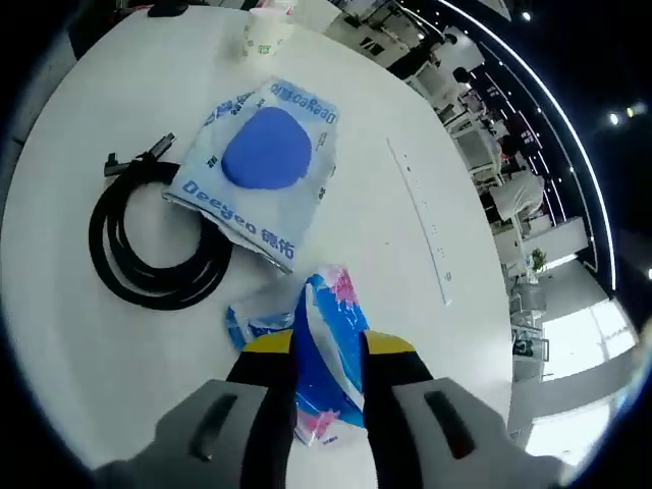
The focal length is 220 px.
Input: how far is the point at x=192, y=370 from the packet at pixel x=328, y=351 in real life
I need it in centimeters.
Output: 9.3 centimeters
Input: Find the depth of the packet at pixel x=328, y=351. I need it in centimeters.
Output: 11.3 centimeters
Input: Is the camera more than 13 centimeters away from the point at x=393, y=239? Return a boolean.
Output: true
